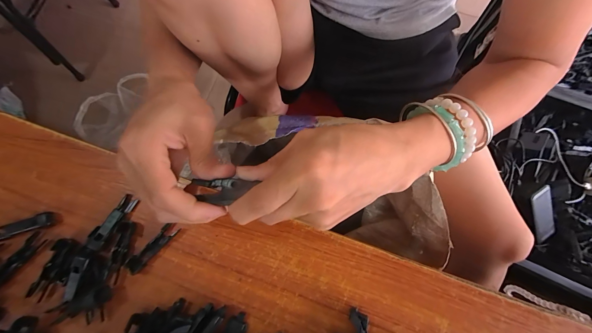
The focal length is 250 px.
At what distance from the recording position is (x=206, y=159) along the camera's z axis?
0.177m

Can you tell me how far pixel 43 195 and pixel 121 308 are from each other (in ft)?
0.453

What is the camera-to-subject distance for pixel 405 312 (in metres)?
0.228

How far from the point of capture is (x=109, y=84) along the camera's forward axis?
3.150 ft

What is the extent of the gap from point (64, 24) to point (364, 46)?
3.948ft

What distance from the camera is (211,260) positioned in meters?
0.238

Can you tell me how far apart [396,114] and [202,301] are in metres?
0.361

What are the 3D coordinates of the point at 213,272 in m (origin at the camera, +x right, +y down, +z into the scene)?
(-0.078, 0.099, 0.236)

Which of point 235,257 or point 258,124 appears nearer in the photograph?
point 235,257

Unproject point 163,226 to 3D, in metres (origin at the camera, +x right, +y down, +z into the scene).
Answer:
(-0.125, 0.057, 0.238)

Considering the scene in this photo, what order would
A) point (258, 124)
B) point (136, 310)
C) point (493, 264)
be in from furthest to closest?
1. point (493, 264)
2. point (258, 124)
3. point (136, 310)

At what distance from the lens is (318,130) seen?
169 millimetres

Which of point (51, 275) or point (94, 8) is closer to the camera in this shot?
point (51, 275)

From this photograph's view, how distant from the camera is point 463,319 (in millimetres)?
225

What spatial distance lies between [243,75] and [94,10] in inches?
51.77

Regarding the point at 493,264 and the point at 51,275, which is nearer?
the point at 51,275

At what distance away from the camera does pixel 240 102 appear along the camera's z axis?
47.4 cm

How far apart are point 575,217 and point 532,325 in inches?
21.94

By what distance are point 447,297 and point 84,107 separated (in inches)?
32.92

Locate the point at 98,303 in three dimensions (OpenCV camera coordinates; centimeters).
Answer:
(-17.5, 12.2, 22.3)

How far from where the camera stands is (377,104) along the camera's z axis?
1.333ft

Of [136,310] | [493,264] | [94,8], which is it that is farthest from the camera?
[94,8]

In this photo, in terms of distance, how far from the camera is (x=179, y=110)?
17.4 centimetres
